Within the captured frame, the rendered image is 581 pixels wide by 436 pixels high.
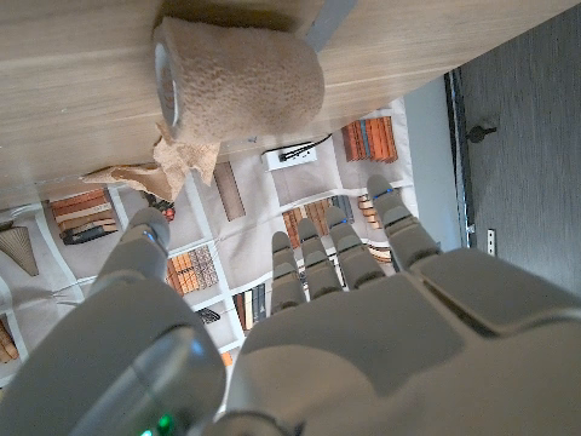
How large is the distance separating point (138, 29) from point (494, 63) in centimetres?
178.0

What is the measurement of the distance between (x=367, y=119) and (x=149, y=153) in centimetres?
60.2

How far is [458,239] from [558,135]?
0.751 meters

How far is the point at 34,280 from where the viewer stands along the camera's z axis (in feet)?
2.157

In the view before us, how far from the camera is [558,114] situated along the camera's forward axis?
1.191 m

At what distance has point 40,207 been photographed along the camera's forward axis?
2.089 ft

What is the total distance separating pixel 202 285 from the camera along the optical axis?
2.446ft

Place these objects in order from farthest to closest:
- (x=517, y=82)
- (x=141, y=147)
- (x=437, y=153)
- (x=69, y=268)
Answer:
1. (x=437, y=153)
2. (x=517, y=82)
3. (x=69, y=268)
4. (x=141, y=147)

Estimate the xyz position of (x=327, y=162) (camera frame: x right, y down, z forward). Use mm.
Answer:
(107, -146, 788)

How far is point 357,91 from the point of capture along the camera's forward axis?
31.9cm

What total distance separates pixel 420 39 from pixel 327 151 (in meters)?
0.567

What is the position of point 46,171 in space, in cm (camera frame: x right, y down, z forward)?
(-32.4, -5.6, 35.1)

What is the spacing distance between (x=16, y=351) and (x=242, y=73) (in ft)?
2.984

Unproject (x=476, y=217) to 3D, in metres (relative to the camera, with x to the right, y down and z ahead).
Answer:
(1.144, -0.001, 1.687)

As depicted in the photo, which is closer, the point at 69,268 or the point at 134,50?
the point at 134,50

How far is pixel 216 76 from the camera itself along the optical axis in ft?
0.369

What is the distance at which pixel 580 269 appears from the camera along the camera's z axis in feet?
4.065

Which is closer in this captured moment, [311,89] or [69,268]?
[311,89]

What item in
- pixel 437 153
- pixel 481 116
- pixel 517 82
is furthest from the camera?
pixel 437 153

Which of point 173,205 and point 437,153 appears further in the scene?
point 437,153

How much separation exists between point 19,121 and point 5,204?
1.788 feet

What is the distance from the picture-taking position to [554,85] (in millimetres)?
1179

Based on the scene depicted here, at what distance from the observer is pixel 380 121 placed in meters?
0.797
